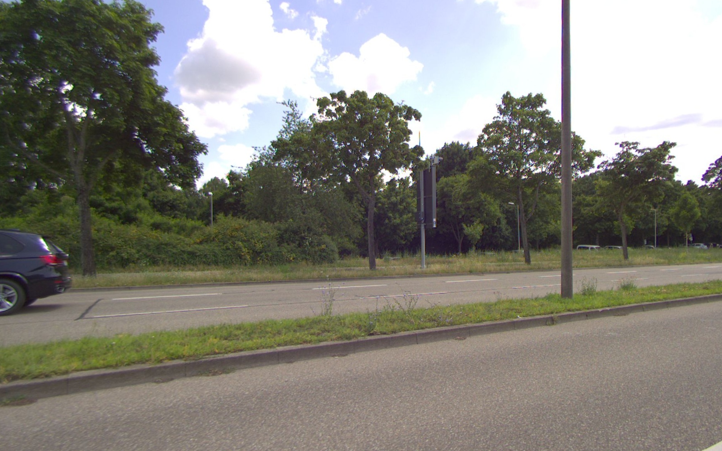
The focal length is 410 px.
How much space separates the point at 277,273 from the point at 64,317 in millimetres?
9864

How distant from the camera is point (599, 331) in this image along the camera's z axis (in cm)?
649

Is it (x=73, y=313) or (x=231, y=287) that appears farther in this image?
(x=231, y=287)

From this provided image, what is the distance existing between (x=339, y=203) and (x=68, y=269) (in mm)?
20298

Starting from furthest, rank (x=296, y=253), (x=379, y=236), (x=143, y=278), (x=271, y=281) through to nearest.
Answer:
1. (x=379, y=236)
2. (x=296, y=253)
3. (x=271, y=281)
4. (x=143, y=278)

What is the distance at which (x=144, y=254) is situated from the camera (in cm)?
2134

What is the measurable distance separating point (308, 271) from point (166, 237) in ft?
31.0

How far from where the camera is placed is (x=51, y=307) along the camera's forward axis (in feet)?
29.9

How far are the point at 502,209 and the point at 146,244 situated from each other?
151ft

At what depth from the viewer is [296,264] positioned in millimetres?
20014

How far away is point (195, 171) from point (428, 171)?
38.5 feet

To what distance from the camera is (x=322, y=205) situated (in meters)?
27.9

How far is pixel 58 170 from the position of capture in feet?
52.1

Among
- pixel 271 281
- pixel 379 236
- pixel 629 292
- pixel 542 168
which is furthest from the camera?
pixel 379 236

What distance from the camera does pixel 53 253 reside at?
354 inches

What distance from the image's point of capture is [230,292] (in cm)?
1233

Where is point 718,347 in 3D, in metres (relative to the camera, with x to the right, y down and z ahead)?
(5.03, 1.65, 5.56)

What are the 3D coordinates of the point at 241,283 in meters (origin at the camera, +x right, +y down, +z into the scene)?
(-4.57, 2.15, 15.88)

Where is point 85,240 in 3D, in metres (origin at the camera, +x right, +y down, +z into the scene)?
(-6.15, 0.34, 9.37)

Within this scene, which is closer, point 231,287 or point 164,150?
point 231,287

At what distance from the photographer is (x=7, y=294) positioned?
335 inches

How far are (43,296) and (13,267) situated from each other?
0.79 metres

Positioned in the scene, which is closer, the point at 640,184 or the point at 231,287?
the point at 231,287
